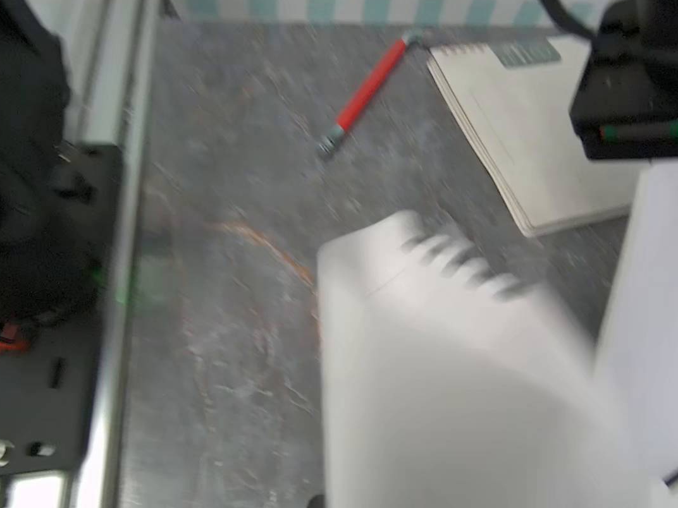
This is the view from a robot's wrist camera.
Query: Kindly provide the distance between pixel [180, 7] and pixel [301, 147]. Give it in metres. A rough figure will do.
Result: Approximately 0.23 metres.
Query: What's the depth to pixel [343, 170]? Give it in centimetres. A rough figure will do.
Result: It's about 33 centimetres away.
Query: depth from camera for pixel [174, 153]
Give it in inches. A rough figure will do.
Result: The depth is 13 inches.
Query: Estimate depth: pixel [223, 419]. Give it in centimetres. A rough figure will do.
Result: It's about 22 centimetres away.
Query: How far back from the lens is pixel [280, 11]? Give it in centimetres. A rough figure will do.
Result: I'd say 47 centimetres.
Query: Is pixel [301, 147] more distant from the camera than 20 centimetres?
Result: Yes
